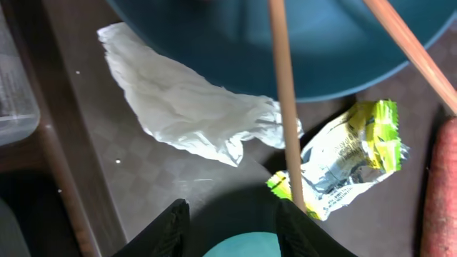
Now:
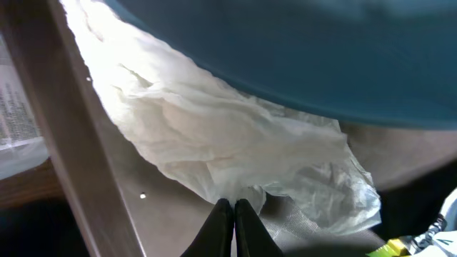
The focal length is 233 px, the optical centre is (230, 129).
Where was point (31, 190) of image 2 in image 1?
[6, 163]
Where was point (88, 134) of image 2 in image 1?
[74, 114]
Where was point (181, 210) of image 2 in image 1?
[148, 170]
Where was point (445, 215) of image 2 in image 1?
[302, 157]
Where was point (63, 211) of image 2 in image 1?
[41, 179]
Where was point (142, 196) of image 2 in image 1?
[117, 161]
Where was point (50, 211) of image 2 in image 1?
[27, 180]
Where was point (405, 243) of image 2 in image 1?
[284, 173]
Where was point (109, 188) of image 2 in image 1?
[89, 156]
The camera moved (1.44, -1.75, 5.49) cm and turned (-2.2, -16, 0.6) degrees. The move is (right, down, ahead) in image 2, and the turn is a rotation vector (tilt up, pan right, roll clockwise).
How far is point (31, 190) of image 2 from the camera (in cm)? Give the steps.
Match in image 1: (6, 163)
Lens distortion: small
Without the rotation = (6, 163) rotated by (2.2, 16, -0.6) degrees = (108, 150)
Shift in x = 108 - 31 = 77 px
Pixels from centre = 108 - 230 = -122 px
Depth = (focal length * move right - pixels from centre * move ahead) / shift = (233 * 1.44 - (-122) * 5.49) / 77 = (335.52 - (-669.78)) / 77 = 1005.3 / 77 = 13.1 cm
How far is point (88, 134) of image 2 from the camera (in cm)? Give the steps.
Match in image 1: (74, 114)
Lens distortion: small
Without the rotation = (74, 114) rotated by (2.2, 16, -0.6) degrees = (155, 109)
Shift in x = 155 - 88 = 67 px
Pixels from centre = 155 - 230 = -75 px
Depth = (focal length * move right - pixels from centre * move ahead) / shift = (233 * 1.44 - (-75) * 5.49) / 67 = (335.52 - (-411.75)) / 67 = 747.27 / 67 = 11.2 cm
